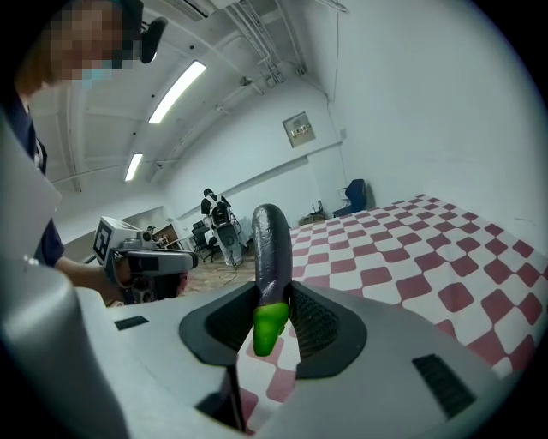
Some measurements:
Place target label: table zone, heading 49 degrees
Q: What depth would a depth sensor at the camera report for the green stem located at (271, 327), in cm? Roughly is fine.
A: 8
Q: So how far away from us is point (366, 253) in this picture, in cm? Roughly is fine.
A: 40
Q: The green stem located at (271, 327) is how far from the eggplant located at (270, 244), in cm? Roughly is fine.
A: 6
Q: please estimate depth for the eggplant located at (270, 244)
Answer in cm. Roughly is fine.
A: 10
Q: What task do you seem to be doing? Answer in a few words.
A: Gripping and holding a toy eggplant
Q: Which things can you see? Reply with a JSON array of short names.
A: ["eggplant", "gripper jaws", "checkered tablecloth", "person", "handheld device", "ceiling lights", "blue chair", "black and white machine"]
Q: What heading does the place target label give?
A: The label gives a heading of 49 degrees.
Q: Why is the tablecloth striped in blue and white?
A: The tablecloth isn't striped in blue and white; it has a red and white checkered pattern.
